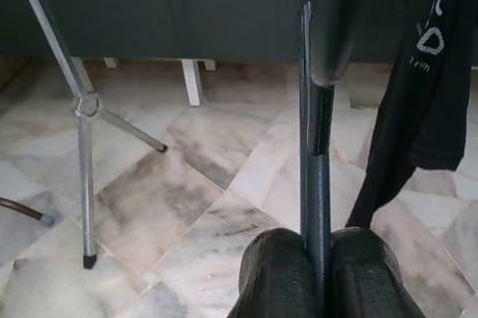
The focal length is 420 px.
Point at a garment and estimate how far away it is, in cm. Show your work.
Position in the image: (419, 132)
Edge pixels: (385, 92), (466, 112)
Apparent span = sqrt((466 - 385)^2 + (112 - 92)^2) = 83 px
Actual span: about 13.0 cm
Depth = focal length * actual span / apparent span = 420 * 13.0 / 83 = 65.8 cm
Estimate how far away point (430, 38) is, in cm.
54.9
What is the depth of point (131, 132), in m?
1.121
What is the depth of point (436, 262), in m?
1.012
